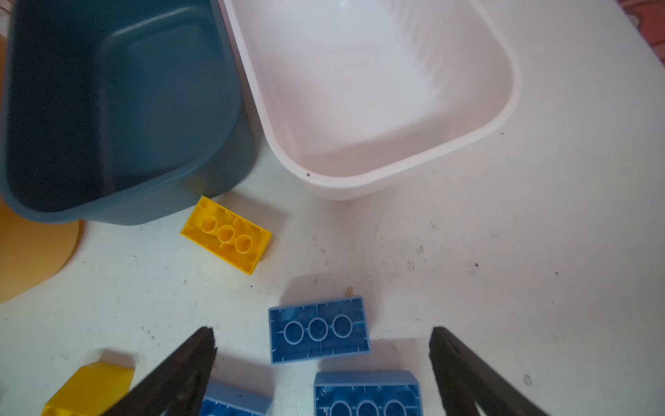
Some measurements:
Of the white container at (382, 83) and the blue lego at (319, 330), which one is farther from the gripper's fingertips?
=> The white container
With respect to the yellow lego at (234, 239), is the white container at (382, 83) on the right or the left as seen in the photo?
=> Right
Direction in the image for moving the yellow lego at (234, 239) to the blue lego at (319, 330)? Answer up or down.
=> Down
